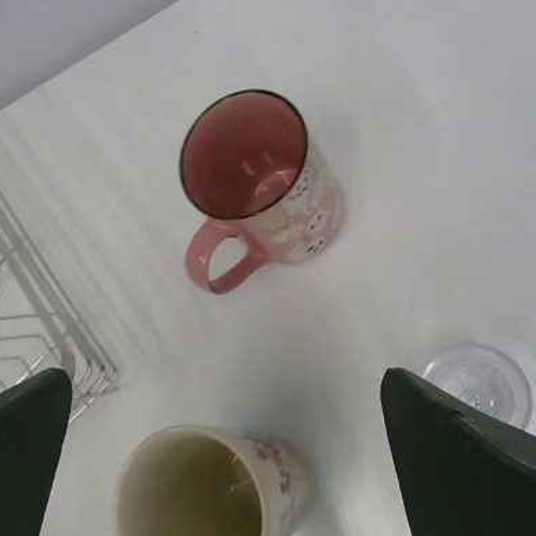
Left or right of the gripper: the mug at [254, 173]?
1: left
2: right
2
How far must the end effector move forward until its tips are level with the mug at [254, 173]?
1: 27 centimeters
2: 12 centimeters
1
